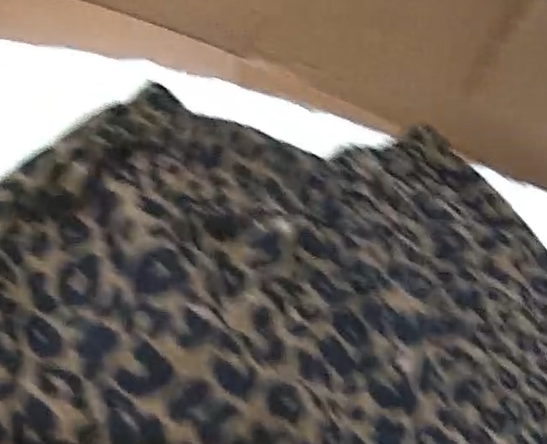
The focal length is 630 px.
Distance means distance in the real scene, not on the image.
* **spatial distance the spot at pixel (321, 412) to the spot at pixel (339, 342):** 50 millimeters
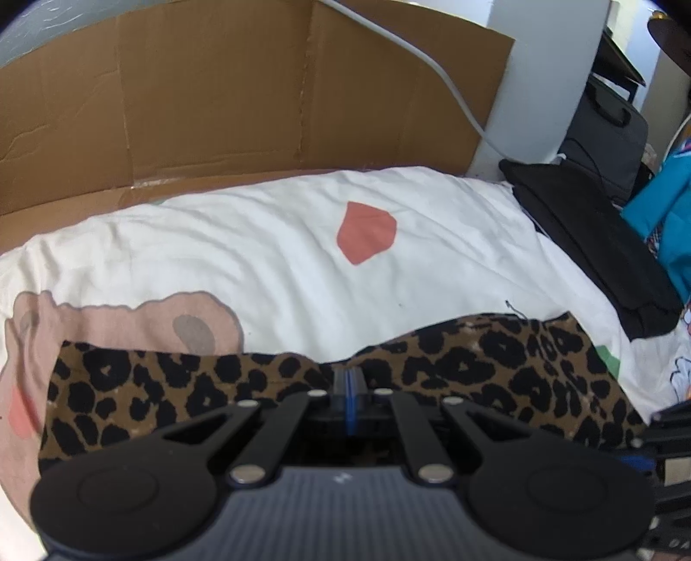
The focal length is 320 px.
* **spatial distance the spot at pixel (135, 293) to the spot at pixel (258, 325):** 94 millimeters
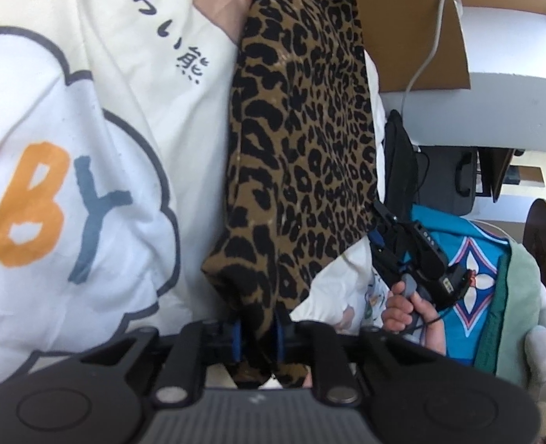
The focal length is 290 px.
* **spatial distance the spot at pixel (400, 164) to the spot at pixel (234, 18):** 475 millimeters
